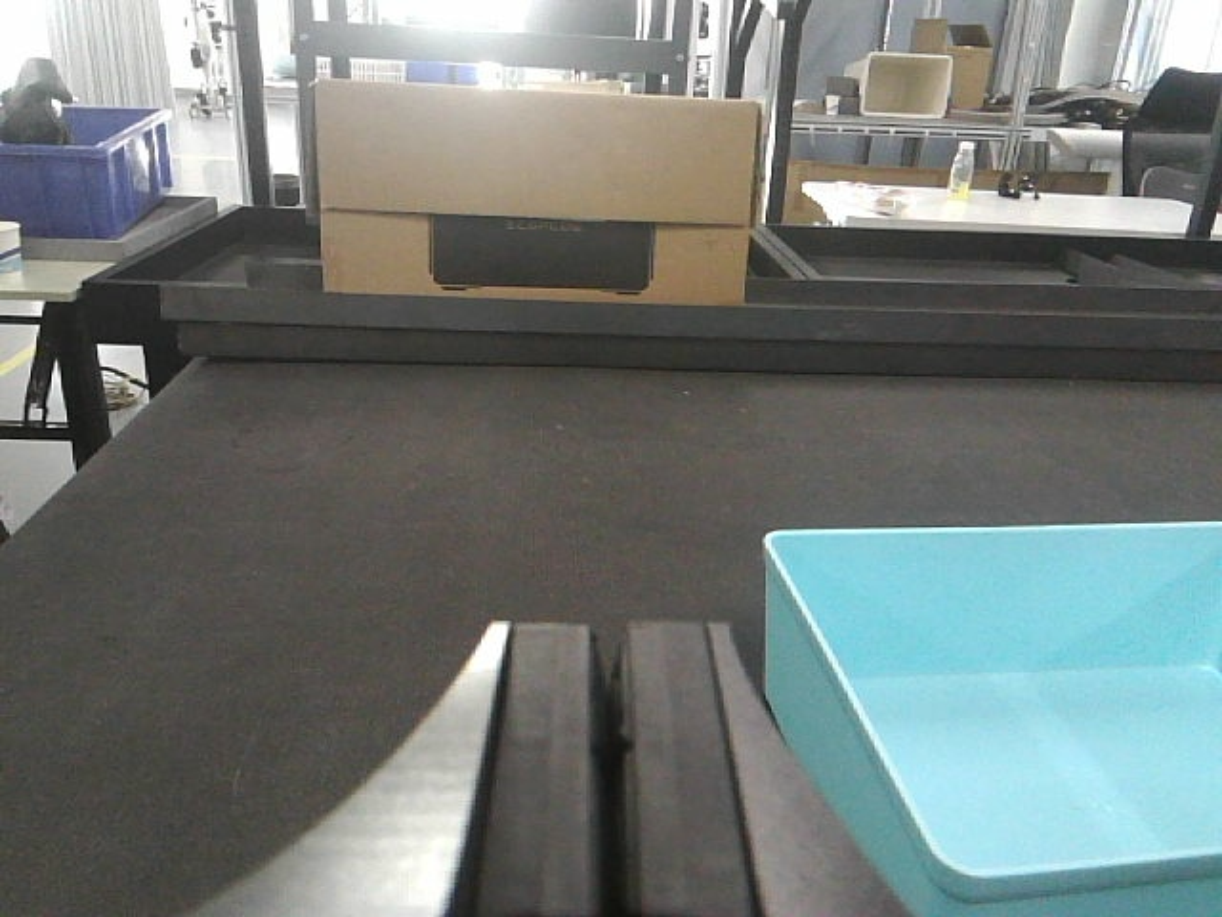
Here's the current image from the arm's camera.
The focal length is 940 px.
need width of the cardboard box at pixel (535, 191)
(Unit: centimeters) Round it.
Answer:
approximately 21 cm
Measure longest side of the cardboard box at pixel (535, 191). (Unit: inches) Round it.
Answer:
approximately 18 in
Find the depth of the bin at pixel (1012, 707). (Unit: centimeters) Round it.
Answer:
approximately 55 cm
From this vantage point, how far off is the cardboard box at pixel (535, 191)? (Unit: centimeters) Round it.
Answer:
approximately 100 cm
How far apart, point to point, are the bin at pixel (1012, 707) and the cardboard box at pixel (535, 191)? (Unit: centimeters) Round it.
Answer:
approximately 67 cm
